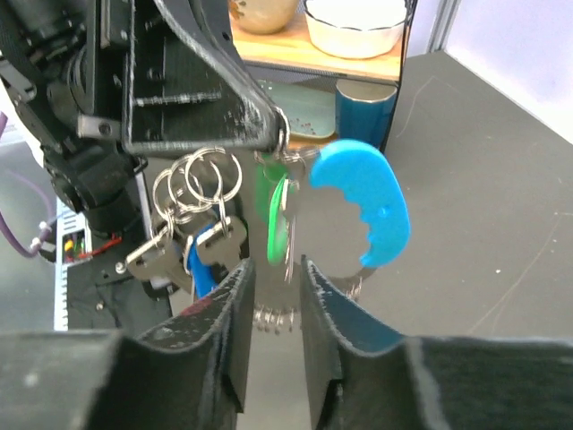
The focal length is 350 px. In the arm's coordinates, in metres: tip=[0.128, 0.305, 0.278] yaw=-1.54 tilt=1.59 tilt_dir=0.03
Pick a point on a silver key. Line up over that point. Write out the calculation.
Silver key: pixel (218, 248)
Where the gripper would land: (279, 411)
Error right in the image ≈ -0.025 m
Error up in the image ≈ 0.005 m
Image right, in the arm's axes = (cos(yaw), sin(yaw)) = (cos(-1.54), sin(-1.54)) = (0.031, -1.000)
Image up, in the arm's axes = (-sin(yaw), cos(yaw)) = (1.000, 0.031)
Move = error right × image right + error up × image up = -0.025 × (0.031, -1.000) + 0.005 × (1.000, 0.031) = (0.004, 0.025) m
Target = tip + move = (0.128, 0.305) + (0.004, 0.025) = (0.132, 0.330) m
Length of the move = √(0.004² + 0.025²) = 0.025 m
Lined up already (within 0.02 m)? 0.025 ≥ 0.02, so no
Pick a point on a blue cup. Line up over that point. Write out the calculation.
Blue cup: pixel (364, 103)
Where the gripper would land: (279, 411)
Error right in the image ≈ 0.112 m
Error up in the image ≈ 0.338 m
Image right, in the arm's axes = (cos(yaw), sin(yaw)) = (cos(-1.54), sin(-1.54)) = (0.031, -1.000)
Image up, in the arm's axes = (-sin(yaw), cos(yaw)) = (1.000, 0.031)
Move = error right × image right + error up × image up = 0.112 × (0.031, -1.000) + 0.338 × (1.000, 0.031) = (0.341, -0.102) m
Target = tip + move = (0.128, 0.305) + (0.341, -0.102) = (0.469, 0.203) m
Length of the move = √(0.341² + (-0.102)²) = 0.356 m
Lined up already (within 0.02 m)? 0.356 ≥ 0.02, so no
